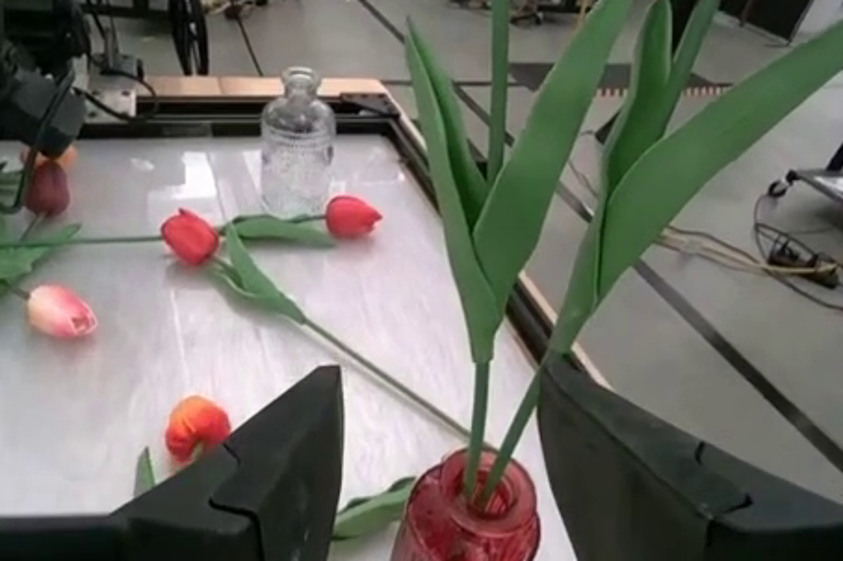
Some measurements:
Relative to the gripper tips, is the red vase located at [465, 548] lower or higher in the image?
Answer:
Lower.
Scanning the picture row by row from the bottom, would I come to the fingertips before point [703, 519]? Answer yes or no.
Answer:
No.
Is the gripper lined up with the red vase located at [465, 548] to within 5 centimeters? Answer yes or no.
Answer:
No.
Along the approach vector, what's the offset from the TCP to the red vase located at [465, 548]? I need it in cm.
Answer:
6.8 centimeters.
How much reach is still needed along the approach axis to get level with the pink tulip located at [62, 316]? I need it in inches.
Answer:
10.5 inches.
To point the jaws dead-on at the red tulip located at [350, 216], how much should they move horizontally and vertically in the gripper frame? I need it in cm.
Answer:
4.3 centimeters to the left and 7.0 centimeters down.
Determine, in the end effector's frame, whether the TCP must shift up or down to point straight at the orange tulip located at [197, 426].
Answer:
Down.
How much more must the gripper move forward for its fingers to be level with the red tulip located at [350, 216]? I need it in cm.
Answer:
42.9 centimeters.
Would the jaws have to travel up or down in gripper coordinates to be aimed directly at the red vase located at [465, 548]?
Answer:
Down.
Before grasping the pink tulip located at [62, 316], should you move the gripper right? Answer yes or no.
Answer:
No.
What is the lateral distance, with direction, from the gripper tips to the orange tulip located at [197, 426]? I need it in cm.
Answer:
11.6 centimeters to the left.
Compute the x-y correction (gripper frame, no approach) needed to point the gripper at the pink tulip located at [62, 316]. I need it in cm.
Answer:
22.5 centimeters to the left and 9.8 centimeters down.
